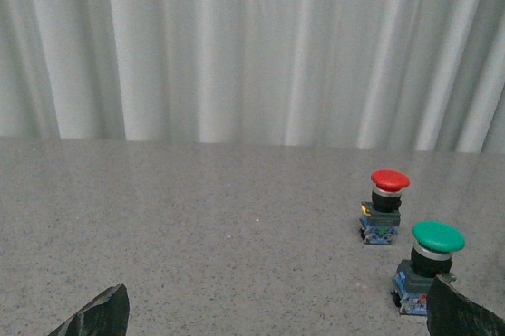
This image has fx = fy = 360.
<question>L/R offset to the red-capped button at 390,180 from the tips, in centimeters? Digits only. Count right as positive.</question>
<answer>+14.7</answer>
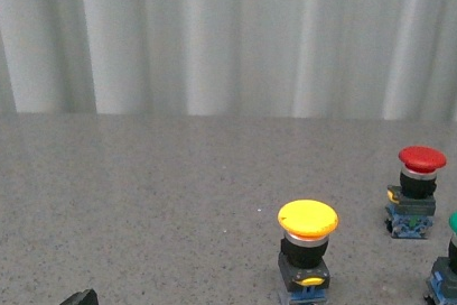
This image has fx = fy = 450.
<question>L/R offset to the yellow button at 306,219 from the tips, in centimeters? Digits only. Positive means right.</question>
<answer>+3.7</answer>
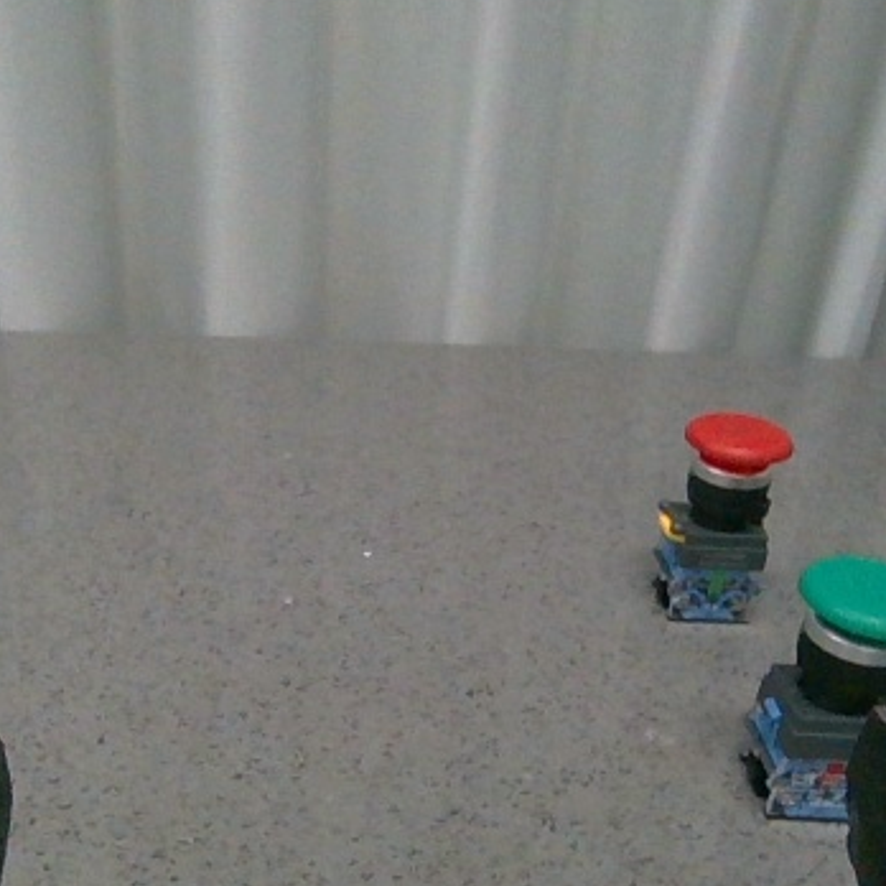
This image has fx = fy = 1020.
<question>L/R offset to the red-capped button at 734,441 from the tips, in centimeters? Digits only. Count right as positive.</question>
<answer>+14.4</answer>
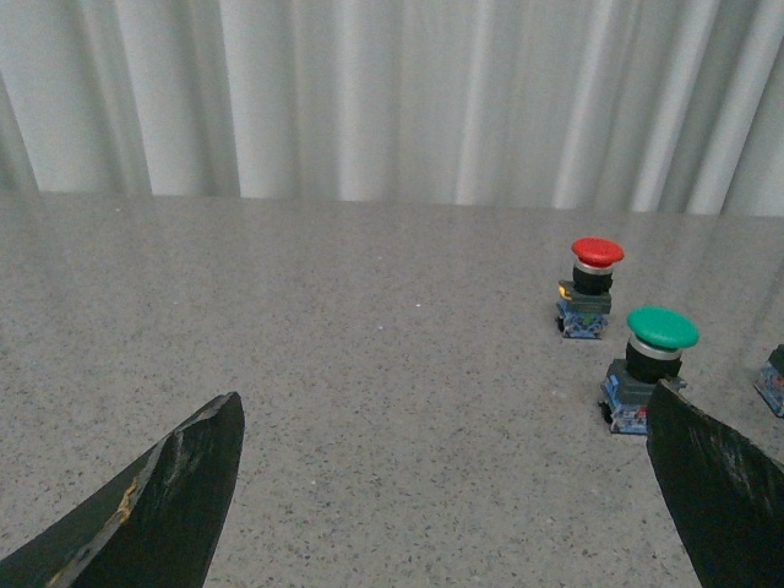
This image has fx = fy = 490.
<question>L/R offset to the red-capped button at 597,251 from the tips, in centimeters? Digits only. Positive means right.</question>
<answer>+14.7</answer>
